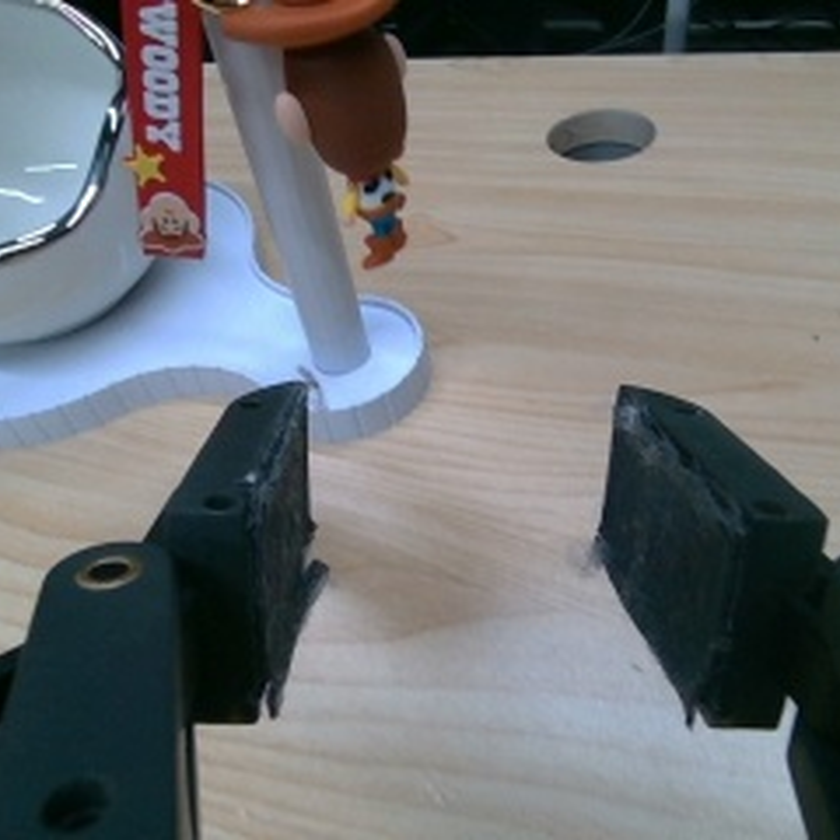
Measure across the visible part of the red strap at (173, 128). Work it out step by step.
Real size ≈ 1.6 cm
Opposite edges: (134, 130), (200, 128)
Size in the image = √((200 - 134)² + (130 - 128)²) = 66 px
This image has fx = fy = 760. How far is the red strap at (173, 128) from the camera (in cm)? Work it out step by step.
Depth = focal length · real size / size in the image = 760 · 1.6 / 66 = 18.4 cm
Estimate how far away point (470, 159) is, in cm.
36.1
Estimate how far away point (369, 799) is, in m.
0.17
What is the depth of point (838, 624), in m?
0.07
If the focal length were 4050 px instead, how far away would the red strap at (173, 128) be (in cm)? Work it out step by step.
Depth = focal length · real size / size in the image = 4050 · 1.6 / 66 = 98.2 cm
